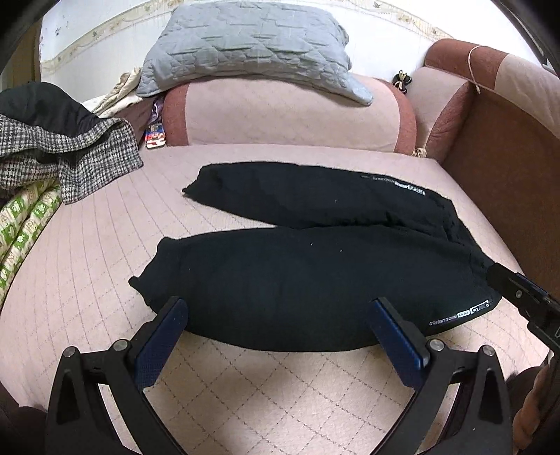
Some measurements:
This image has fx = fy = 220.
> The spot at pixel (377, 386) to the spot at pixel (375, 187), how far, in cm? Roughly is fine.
34 cm
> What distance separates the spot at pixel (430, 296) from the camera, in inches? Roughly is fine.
9 in
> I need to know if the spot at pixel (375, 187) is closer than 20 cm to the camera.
no
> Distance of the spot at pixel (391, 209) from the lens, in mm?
307 mm
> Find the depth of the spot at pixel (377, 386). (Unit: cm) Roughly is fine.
16 cm
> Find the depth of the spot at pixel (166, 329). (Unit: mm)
83 mm
